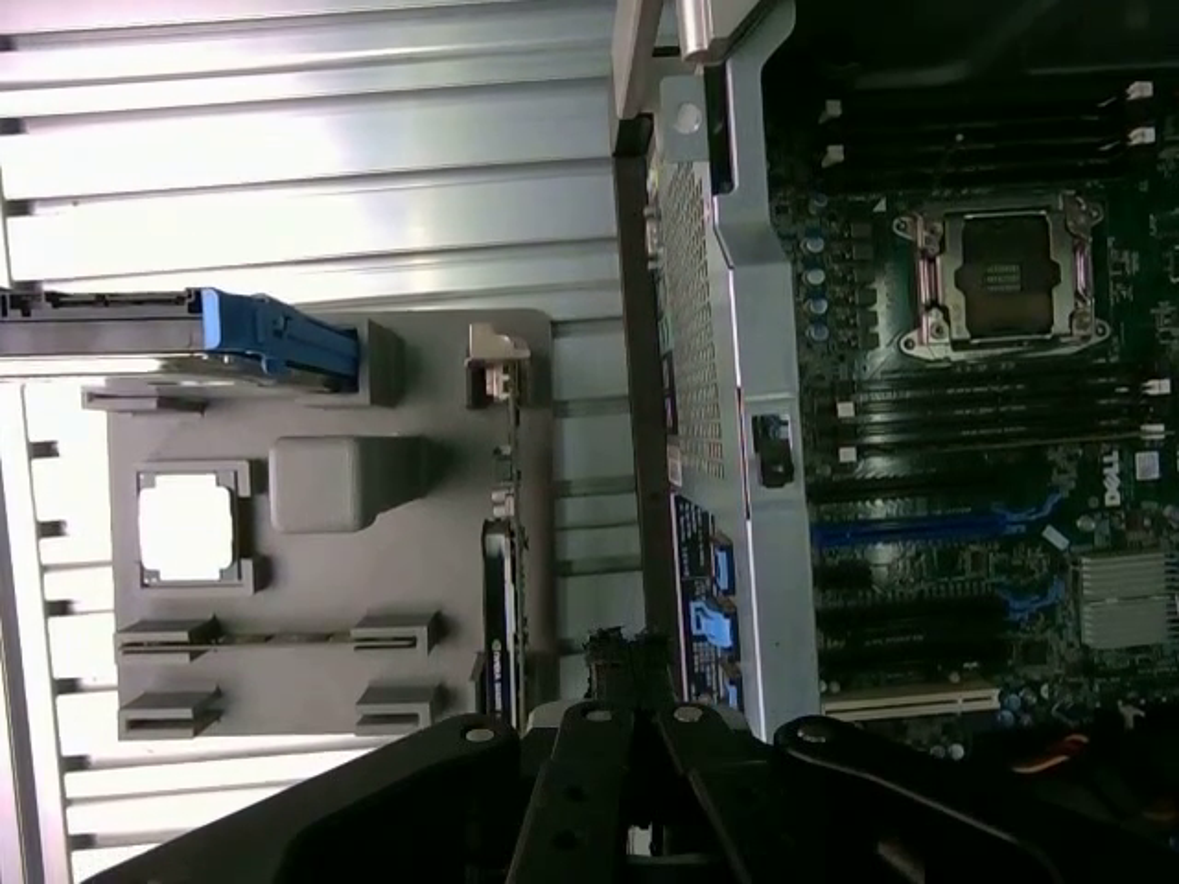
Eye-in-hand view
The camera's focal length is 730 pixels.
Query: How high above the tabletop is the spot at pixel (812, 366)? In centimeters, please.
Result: 1.6 cm
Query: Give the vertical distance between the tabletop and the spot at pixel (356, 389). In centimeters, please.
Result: 4.3 cm
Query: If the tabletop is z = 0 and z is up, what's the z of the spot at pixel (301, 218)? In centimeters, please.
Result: 0.0 cm
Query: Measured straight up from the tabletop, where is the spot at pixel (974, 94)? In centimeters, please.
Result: 1.9 cm
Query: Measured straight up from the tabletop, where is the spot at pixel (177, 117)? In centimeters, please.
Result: 0.0 cm
